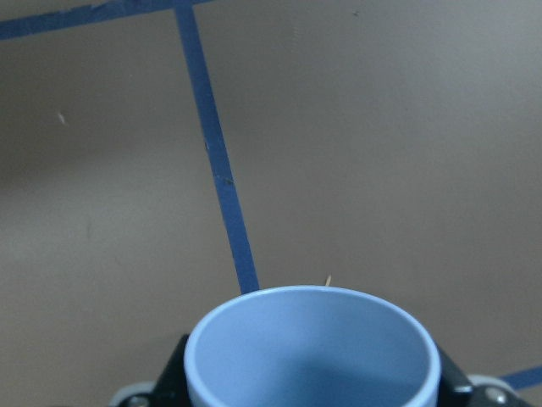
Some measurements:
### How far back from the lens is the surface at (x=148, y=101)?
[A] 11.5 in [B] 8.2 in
[B] 8.2 in

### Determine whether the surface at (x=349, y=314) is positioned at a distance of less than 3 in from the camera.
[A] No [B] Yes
[A] No

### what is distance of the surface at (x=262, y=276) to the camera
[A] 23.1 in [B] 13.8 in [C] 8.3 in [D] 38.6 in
[C] 8.3 in

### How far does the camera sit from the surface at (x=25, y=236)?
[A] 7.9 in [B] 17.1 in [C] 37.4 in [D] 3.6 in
[A] 7.9 in

